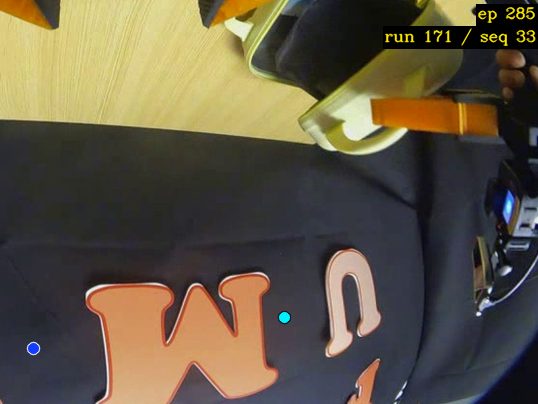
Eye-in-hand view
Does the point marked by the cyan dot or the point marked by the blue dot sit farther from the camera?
The point marked by the cyan dot
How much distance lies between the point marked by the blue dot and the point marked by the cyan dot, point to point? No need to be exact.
About 0.49 m
